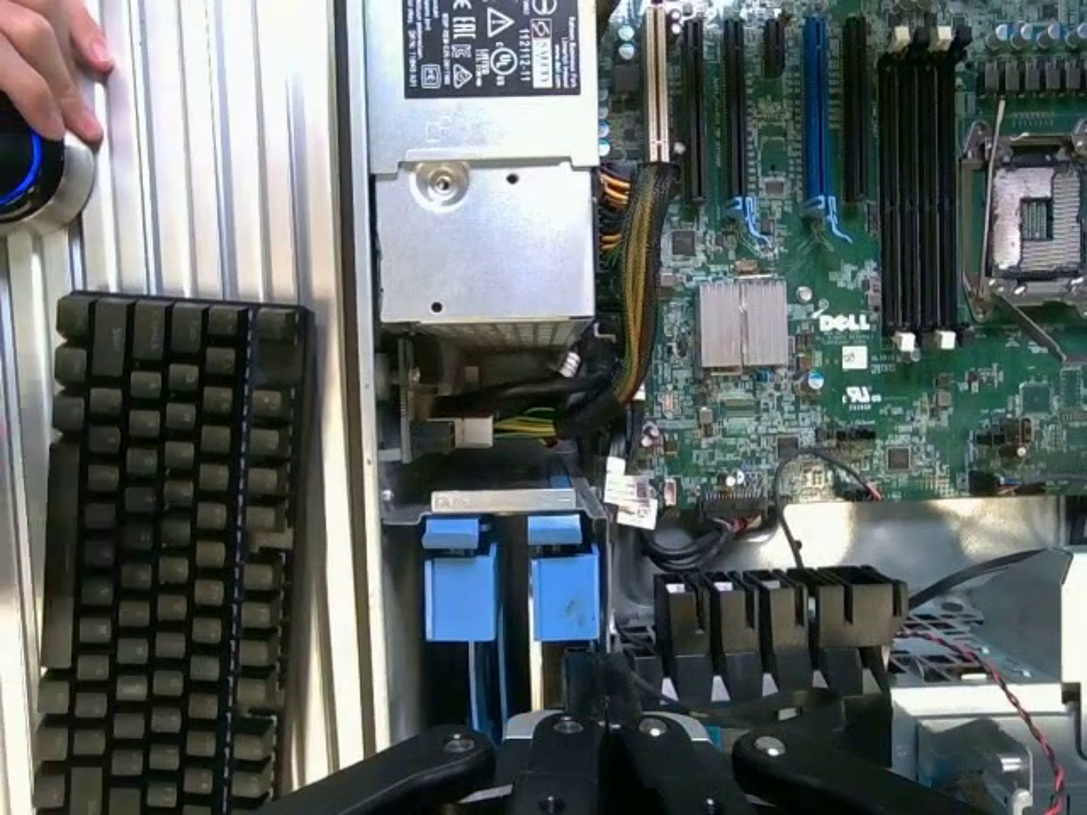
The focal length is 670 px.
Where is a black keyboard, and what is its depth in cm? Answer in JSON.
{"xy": [179, 408], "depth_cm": 33.0}
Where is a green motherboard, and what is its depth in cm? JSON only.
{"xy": [963, 403], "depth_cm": 34.8}
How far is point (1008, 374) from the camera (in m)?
0.349
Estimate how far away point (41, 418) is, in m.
0.362
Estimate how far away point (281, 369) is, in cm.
33.9
